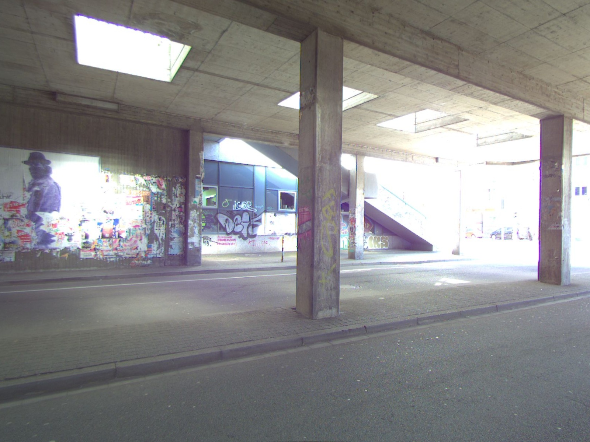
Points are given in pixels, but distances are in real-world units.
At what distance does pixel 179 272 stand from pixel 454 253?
1379cm

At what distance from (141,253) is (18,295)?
4.59 metres

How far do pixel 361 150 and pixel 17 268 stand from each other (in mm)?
12732

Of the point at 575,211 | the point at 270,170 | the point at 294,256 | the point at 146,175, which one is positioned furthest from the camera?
the point at 575,211

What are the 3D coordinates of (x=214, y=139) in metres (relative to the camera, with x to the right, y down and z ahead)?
(-3.60, -3.53, 16.49)

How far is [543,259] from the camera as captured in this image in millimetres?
8879

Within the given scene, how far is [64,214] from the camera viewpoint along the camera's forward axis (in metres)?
10.9

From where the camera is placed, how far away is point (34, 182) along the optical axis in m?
10.6

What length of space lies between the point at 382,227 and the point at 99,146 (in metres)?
15.2

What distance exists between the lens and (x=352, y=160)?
15912 mm

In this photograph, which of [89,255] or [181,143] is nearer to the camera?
[89,255]

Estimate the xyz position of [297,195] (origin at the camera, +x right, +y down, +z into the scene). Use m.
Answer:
(0.04, -0.37, 5.58)

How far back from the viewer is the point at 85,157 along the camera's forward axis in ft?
36.7

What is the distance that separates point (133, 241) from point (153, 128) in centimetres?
357

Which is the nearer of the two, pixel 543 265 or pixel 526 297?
pixel 526 297

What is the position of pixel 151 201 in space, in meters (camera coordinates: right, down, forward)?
(-4.65, -0.62, 12.06)

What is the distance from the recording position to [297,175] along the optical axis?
557 cm

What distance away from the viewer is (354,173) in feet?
52.0

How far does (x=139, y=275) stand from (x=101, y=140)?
425 cm

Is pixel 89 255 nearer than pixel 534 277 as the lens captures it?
No

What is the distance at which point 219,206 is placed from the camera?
16686 mm

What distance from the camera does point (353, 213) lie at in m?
15.8

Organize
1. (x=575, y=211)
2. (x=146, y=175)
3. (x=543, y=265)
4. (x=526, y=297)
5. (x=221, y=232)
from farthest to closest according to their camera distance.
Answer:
(x=575, y=211)
(x=221, y=232)
(x=146, y=175)
(x=543, y=265)
(x=526, y=297)
